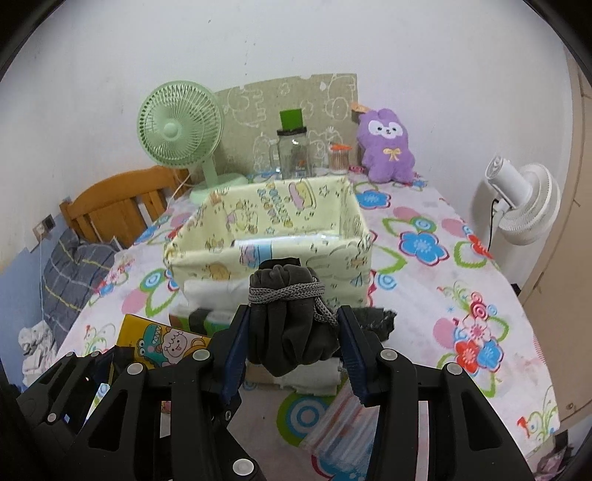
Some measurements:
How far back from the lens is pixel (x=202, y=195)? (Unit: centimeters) The depth is 54.8 cm.
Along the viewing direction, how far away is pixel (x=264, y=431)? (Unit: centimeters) About 14.7 cm.
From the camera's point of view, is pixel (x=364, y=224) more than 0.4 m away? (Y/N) N
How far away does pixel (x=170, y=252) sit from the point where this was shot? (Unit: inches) Roughly 7.8 in.
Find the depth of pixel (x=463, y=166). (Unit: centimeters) 56.1 cm or so.
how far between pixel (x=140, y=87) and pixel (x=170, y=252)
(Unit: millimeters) Around 733 mm.
